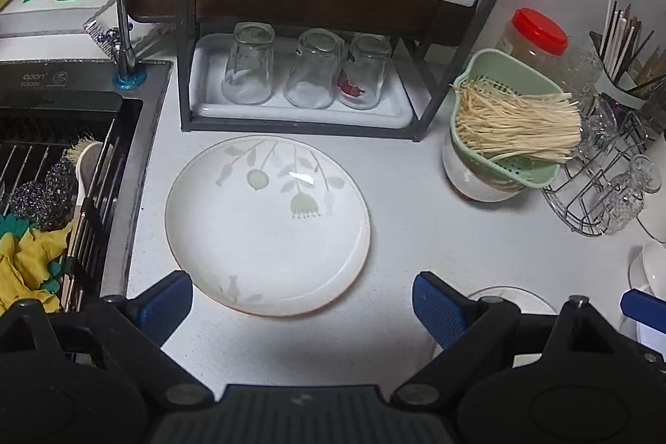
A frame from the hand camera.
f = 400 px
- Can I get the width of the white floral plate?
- It's about 185 millimeters across.
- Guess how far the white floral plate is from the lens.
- Somewhere near 379 millimeters.
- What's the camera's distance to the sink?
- The camera is 407 millimeters from the sink.
